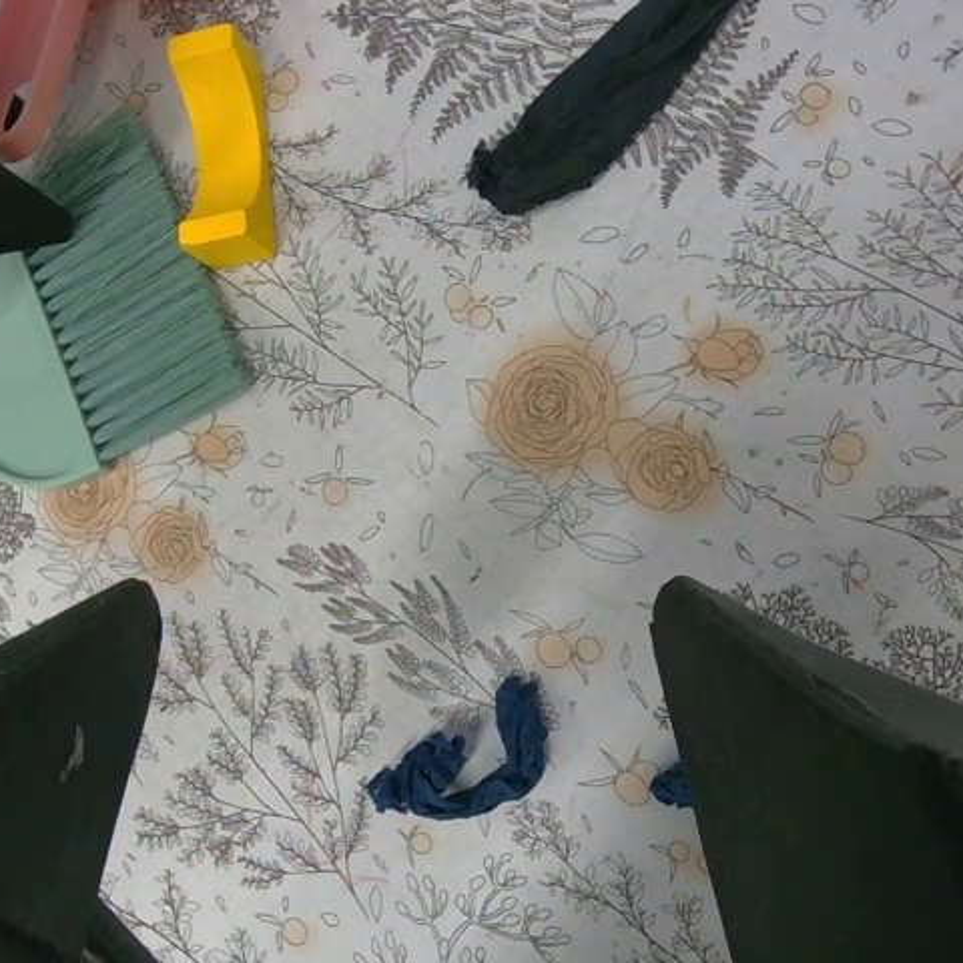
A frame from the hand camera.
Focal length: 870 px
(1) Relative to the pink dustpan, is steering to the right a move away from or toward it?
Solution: away from
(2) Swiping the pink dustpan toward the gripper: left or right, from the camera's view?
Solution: right
